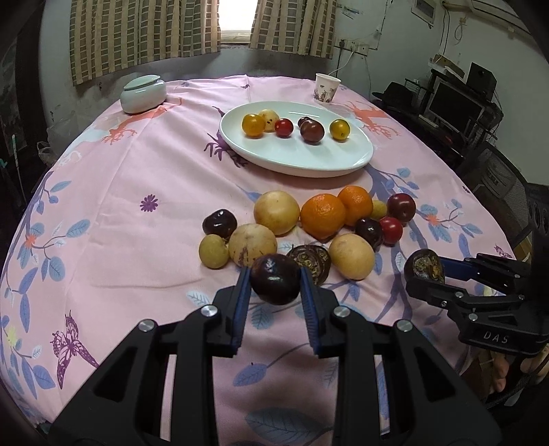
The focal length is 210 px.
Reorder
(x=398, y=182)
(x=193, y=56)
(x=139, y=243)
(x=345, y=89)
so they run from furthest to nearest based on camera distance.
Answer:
(x=193, y=56), (x=345, y=89), (x=398, y=182), (x=139, y=243)

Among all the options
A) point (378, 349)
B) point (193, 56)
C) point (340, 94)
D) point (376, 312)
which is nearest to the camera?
point (378, 349)

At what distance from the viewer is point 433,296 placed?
0.115 meters

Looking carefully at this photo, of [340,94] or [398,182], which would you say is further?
[340,94]

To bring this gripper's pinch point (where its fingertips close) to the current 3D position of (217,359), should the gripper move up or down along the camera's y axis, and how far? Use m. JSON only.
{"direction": "down", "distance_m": 0.071}

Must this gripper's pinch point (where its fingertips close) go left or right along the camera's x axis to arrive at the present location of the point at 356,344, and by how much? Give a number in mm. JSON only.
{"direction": "right", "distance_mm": 28}

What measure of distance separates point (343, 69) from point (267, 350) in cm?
146.7

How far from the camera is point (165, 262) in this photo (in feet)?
0.583

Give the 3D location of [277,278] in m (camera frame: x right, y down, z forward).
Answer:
(0.001, 0.032, 0.107)

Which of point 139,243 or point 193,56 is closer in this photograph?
point 139,243

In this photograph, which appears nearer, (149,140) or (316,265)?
(316,265)

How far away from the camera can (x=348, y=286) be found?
0.596 feet

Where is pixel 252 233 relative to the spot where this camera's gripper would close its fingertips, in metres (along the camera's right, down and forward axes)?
(-0.018, -0.022, 0.043)

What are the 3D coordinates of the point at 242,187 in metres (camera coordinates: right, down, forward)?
(-0.039, -0.037, 0.255)

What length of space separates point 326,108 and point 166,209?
47.4 cm

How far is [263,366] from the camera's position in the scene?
0.126 metres

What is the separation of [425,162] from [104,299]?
1.872 ft

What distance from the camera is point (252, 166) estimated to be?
27.9 centimetres

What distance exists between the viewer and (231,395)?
0.342 feet

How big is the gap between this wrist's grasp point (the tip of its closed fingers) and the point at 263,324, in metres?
0.054

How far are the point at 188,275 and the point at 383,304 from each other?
0.594 feet

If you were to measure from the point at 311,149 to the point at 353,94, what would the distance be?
49.3 centimetres

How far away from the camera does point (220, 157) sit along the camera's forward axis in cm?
28.5

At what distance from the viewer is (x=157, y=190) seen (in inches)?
9.42

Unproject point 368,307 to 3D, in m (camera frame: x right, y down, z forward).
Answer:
(0.086, 0.082, 0.166)

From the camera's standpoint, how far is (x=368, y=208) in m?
0.209

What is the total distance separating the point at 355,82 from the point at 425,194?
1242mm
